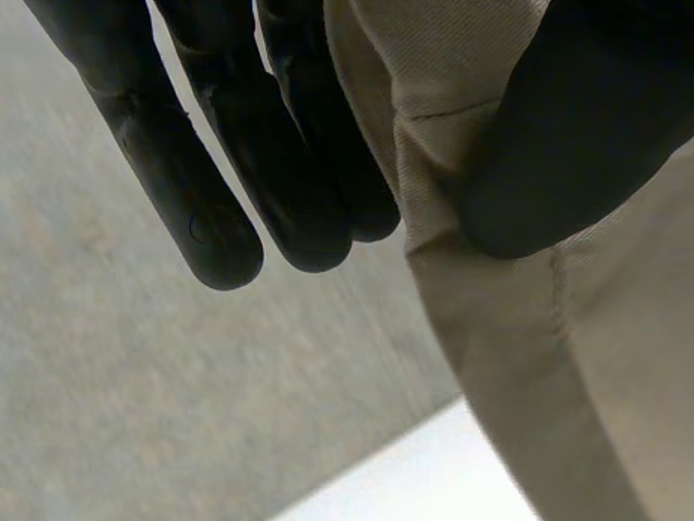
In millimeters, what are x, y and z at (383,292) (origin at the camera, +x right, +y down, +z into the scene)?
(50, 42, 783)

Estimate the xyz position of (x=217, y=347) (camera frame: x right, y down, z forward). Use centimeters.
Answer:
(-15.7, 10.7, 72.6)

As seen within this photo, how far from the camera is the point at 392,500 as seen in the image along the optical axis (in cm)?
64.9

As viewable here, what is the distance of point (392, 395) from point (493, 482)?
214 millimetres

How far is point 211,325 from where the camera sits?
72.5 cm

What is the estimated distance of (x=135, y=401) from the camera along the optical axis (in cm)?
70.0

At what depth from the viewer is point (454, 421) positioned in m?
0.751

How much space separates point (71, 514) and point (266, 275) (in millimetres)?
352

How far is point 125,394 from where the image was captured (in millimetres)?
698

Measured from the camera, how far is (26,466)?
0.670 metres

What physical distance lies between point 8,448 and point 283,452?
30.6cm

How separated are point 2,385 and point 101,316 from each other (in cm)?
12.5

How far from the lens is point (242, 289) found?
735 mm

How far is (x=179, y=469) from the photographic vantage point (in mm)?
711

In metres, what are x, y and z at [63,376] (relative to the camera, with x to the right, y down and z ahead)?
(-0.320, 0.132, 0.682)

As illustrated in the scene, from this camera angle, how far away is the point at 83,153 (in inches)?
27.27

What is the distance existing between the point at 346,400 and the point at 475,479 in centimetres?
21.0

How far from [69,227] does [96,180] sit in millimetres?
61
